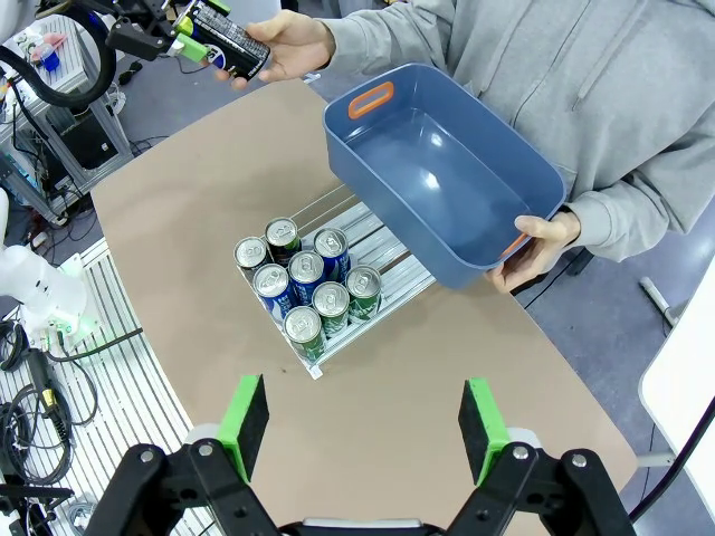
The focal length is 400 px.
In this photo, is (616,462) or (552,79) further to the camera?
(616,462)

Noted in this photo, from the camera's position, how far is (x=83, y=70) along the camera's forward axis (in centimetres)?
120.8

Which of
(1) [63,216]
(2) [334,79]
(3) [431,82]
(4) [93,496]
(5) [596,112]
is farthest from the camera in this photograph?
(2) [334,79]

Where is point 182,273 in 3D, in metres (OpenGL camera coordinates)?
(-0.333, 0.009, -0.723)

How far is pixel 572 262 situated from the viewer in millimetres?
1667

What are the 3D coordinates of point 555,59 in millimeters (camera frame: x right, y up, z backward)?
(268, 292, -438)

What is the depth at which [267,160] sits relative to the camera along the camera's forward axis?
825 mm

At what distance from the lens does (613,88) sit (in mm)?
400

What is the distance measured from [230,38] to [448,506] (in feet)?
2.343

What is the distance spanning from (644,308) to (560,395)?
147.5cm

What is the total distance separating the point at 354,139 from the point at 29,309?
0.780 m

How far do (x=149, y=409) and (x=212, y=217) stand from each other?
1.405ft

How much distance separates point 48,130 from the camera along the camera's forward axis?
50.65 inches

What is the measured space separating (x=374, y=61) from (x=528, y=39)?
0.744ft

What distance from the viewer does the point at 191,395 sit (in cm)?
63.5

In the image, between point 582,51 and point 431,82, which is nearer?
point 582,51

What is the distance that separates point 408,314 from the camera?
0.694 m

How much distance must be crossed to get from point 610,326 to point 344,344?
154.3 cm

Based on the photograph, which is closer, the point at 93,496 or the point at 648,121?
the point at 648,121

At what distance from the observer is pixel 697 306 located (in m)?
0.708

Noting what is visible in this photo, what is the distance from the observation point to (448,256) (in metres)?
0.423

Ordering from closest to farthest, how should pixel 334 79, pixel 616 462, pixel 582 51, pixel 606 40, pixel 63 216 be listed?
pixel 606 40
pixel 582 51
pixel 616 462
pixel 63 216
pixel 334 79

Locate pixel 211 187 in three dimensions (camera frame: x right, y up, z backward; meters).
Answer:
(-0.306, 0.191, -0.800)
